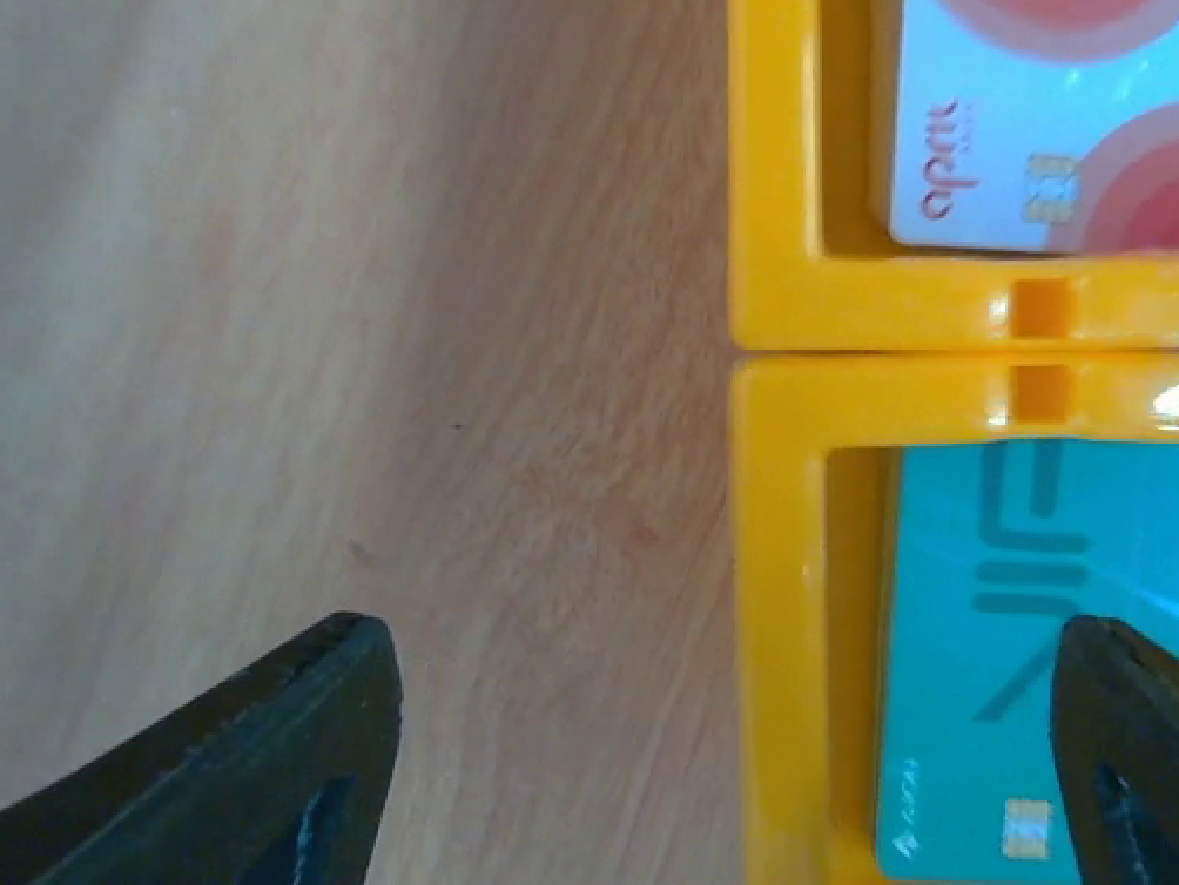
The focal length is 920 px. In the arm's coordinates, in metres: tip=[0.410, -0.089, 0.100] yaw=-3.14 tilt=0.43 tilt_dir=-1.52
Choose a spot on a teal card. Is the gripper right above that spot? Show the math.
Teal card: pixel (1020, 536)
Going straight down, the gripper lands at: (727, 632)
Gap right in the picture ~ 0.050 m
Gap up in the picture ~ -0.002 m
Picture right, in the arm's axes = (cos(yaw), sin(yaw)) = (cos(-3.14), sin(-3.14)) = (-1.000, -0.002)
Picture up, in the arm's axes = (-sin(yaw), cos(yaw)) = (0.002, -1.000)
Move = gap right * picture right + gap up * picture up = 0.050 * (-1.000, -0.002) + (-0.002) * (0.002, -1.000) = (-0.050, 0.002) m
Goal = tip + move = (0.410, -0.089) + (-0.050, 0.002) = (0.360, -0.087) m
Distance to move = sqrt((-0.050)**2 + 0.002**2) = 0.050 m
Lined up (within 0.02 m)? 0.050 >= 0.02, so no
